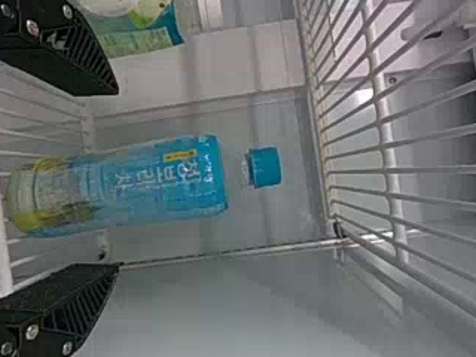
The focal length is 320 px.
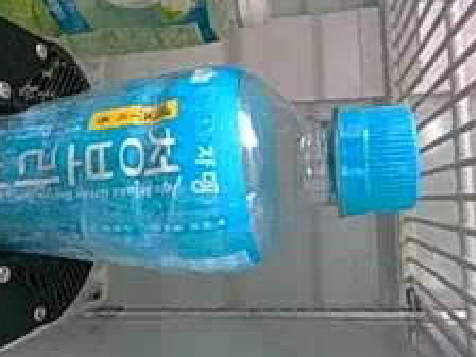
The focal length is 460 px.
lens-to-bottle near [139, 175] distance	12.0 cm
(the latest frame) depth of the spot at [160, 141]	11.9 cm
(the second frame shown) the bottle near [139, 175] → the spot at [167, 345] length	24.1 cm
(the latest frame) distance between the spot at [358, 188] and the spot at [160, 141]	5.4 cm
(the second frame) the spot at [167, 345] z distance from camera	32.7 cm
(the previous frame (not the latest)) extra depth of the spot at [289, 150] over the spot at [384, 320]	22.7 cm
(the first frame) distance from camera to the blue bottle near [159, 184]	23.2 cm
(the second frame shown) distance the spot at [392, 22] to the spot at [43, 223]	36.3 cm
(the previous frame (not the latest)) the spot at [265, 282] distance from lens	27.1 cm
